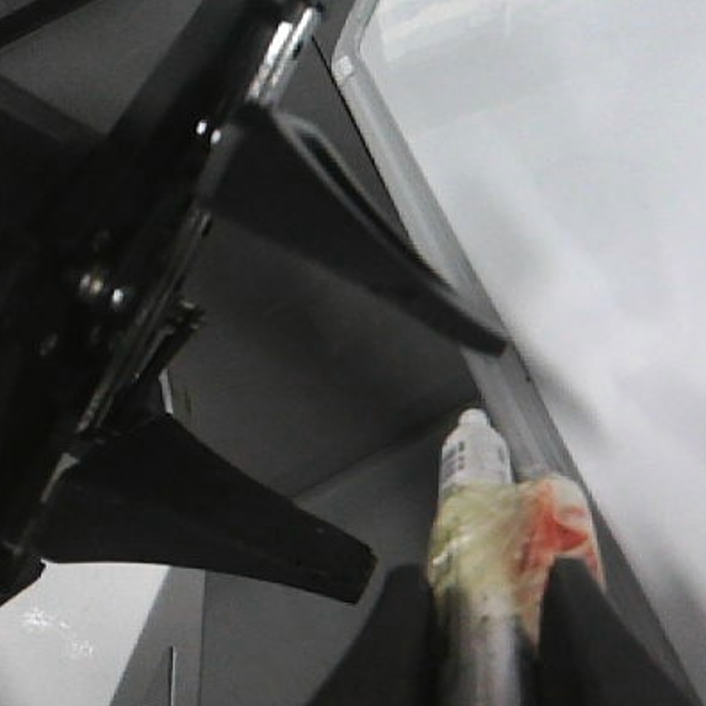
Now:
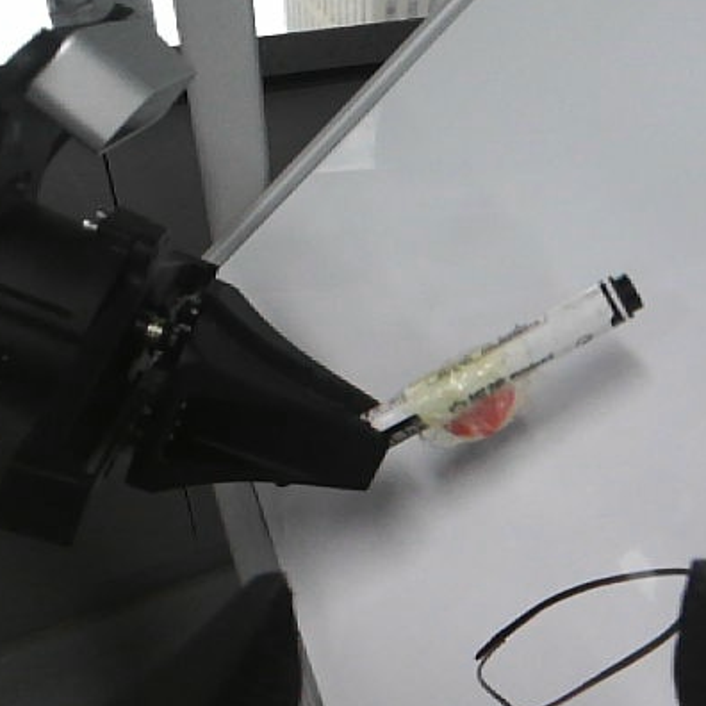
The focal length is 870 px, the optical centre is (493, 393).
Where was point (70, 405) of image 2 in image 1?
moved
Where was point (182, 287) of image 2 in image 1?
moved
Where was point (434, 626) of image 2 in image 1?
[694, 324]
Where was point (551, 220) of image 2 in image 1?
out of view
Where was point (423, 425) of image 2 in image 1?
moved
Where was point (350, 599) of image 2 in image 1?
[580, 319]
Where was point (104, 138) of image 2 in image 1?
moved
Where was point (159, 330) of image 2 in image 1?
moved
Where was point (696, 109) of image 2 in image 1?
out of view
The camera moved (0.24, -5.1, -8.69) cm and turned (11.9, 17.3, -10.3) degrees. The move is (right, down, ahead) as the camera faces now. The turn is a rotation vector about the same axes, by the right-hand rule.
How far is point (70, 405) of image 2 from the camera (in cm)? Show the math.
Same point in image 1: it moved, so can't triangulate
Estimated depth ≈ 21.3 cm
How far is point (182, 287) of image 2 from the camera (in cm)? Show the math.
Same point in image 1: it moved, so can't triangulate
Estimated depth ≈ 27.0 cm
